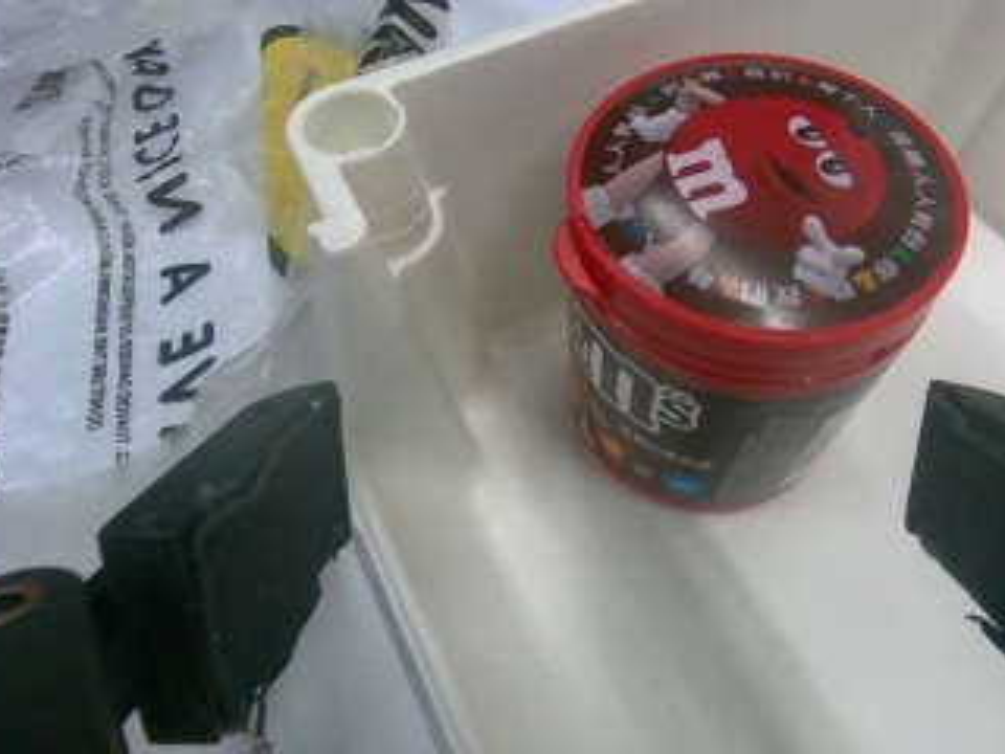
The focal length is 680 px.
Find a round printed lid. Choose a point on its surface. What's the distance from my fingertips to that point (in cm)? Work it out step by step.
Where the fingertips would meet: pixel (623, 428), depth ≈ 11.2 cm
Round printed lid: pixel (767, 193), depth ≈ 10.4 cm
Ahead = object depth - fingertip depth = 10.4 - 11.2 = -0.8 cm
Right of the fingertips ≈ 2.2 cm
Down from the fingertips ≈ -3.7 cm
Total distance = sqrt(ahead^2 + right^2 + down^2) = sqrt((-0.8)^2 + 2.2^2 + (-3.7)^2) = 4.4 cm
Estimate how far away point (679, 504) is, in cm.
15.3
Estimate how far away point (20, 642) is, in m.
0.047
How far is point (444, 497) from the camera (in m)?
0.151
